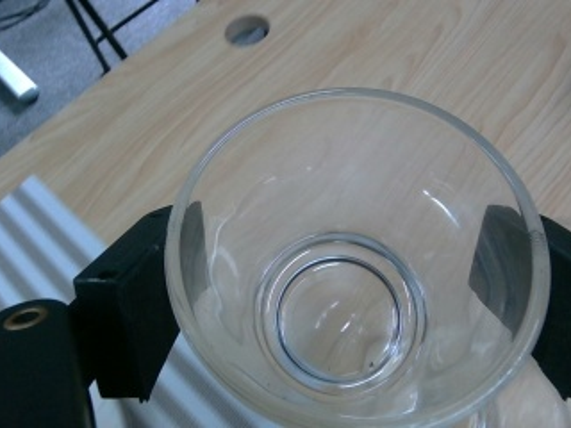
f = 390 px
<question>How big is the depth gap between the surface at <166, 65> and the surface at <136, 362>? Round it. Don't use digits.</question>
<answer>Thirteen inches.</answer>
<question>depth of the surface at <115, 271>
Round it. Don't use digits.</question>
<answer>Three inches.</answer>
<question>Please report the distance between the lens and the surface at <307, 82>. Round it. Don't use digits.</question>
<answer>Fifteen inches.</answer>
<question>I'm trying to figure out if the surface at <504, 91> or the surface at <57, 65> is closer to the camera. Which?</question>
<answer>The surface at <504, 91>.</answer>
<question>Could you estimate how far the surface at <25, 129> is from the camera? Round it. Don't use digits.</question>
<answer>Fifty-two inches.</answer>
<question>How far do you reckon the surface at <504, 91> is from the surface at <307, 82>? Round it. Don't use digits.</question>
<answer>Seven inches.</answer>
